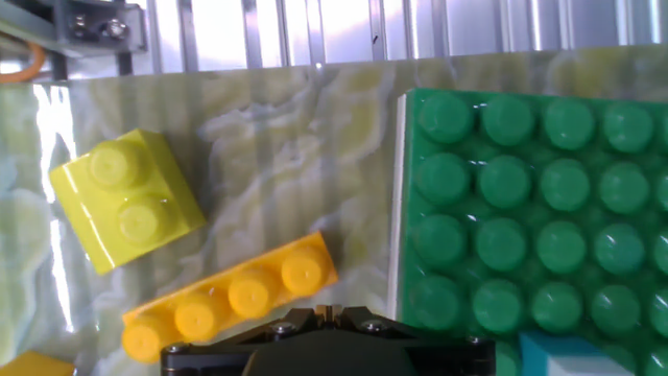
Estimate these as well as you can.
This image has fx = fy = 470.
Prompt: When you look at this picture and think about how far things are from the camera, which would you say is nearer, the long yellow-orange four-stud brick at pixel 230,298 or the teal brick at pixel 563,354?
Response: teal brick

Prompt: Please report the distance between the lens and the yellow two-stud brick at pixel 125,198. Use millimeters. Just the number.
Response: 249

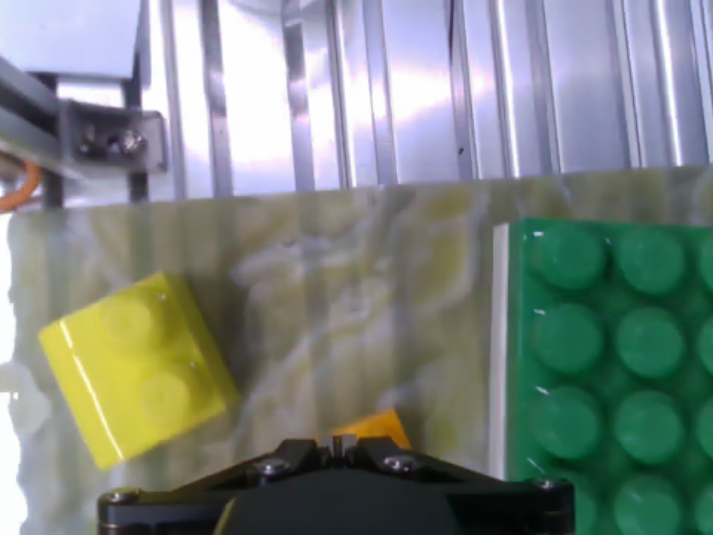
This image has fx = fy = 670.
Prompt: When you look at this picture and think about how far things are from the camera, which would you say is nearer, the point at 581,479 or the ribbed metal table at pixel 464,89?
Response: point at 581,479

Prompt: Please report the distance between the lens and the point at 401,46. Use millimeters. Just the number.
Response: 327

